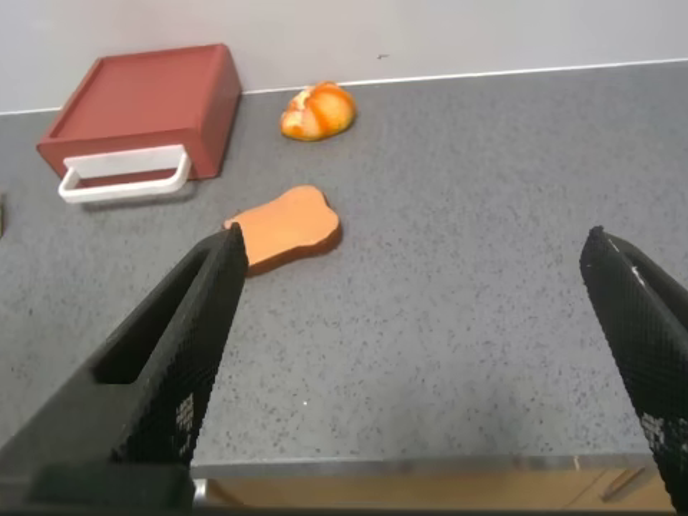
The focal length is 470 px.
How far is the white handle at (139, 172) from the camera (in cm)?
57.2
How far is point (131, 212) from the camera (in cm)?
57.2
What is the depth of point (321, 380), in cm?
40.9
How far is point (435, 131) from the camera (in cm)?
62.4
